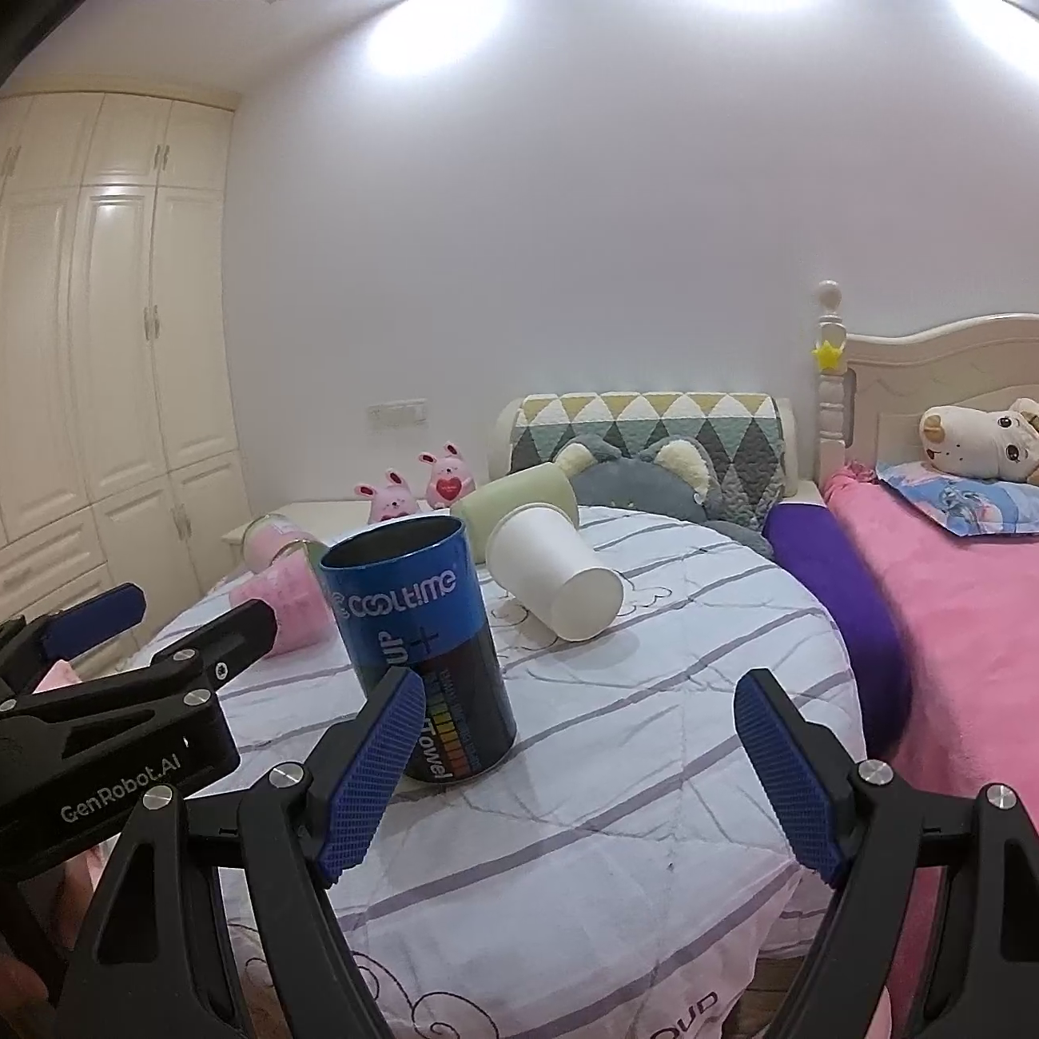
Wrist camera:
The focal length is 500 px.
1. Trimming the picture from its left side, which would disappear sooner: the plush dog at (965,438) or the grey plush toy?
The grey plush toy
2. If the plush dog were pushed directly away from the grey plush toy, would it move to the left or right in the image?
Right
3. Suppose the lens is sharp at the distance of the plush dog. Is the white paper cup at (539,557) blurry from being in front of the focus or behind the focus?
In front of the focus
